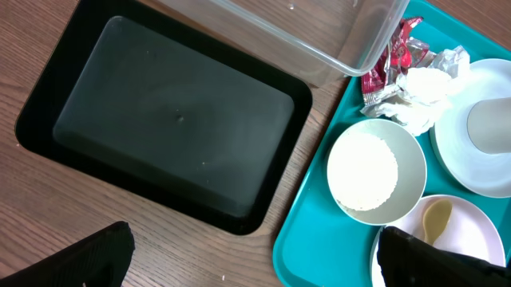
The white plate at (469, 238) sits 39.1 cm from the gripper's fingertips.
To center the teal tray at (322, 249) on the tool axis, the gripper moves 8.4 cm right and 19.2 cm down.
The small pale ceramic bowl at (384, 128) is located 26.9 cm from the end effector's fingertips.
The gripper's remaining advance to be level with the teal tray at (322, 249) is 16.5 cm.
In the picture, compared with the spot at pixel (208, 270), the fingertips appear higher.
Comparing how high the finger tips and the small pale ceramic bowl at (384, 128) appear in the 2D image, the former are lower.
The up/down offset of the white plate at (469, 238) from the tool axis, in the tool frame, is 19.3 cm down.
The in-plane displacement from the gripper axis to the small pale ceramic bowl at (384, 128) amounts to 15.3 cm right and 4.7 cm down.
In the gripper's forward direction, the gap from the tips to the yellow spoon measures 19.4 cm.
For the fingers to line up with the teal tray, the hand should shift 8.4 cm right.
